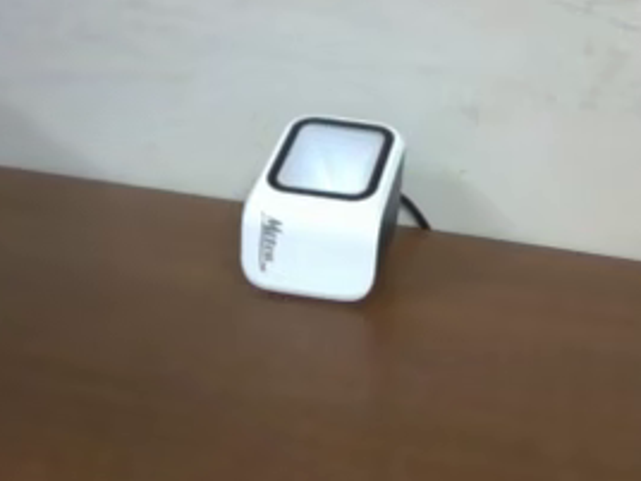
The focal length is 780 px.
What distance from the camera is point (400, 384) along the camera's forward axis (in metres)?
0.433

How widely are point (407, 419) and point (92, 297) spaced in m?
0.231

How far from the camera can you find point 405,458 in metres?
0.373

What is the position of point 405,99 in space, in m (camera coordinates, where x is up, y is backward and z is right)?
(0.108, -0.608, 0.067)

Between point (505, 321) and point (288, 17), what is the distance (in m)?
0.287

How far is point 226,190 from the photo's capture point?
69.2 centimetres

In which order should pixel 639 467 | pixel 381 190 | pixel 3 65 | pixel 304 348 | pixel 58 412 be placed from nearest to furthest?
pixel 639 467
pixel 58 412
pixel 304 348
pixel 381 190
pixel 3 65

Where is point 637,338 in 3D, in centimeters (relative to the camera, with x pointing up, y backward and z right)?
(-6.3, -47.5, 20.5)

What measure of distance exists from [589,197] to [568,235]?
3.7 cm

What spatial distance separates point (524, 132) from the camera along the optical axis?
0.586m

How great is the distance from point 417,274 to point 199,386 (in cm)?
19.4

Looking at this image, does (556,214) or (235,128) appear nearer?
(556,214)

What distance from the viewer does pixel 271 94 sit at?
2.114ft

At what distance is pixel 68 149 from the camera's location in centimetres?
72.7

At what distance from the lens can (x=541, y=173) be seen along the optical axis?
1.944ft

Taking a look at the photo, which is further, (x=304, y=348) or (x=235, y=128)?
(x=235, y=128)

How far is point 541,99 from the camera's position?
22.49 inches

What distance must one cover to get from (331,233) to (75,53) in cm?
30.7

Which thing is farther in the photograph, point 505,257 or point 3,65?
point 3,65

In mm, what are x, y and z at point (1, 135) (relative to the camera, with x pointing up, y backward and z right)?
(88, -744, -268)

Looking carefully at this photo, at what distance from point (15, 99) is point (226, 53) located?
19.9 centimetres

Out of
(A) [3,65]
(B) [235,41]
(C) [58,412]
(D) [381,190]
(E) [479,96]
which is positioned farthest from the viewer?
(A) [3,65]

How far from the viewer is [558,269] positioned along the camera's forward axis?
0.569 metres
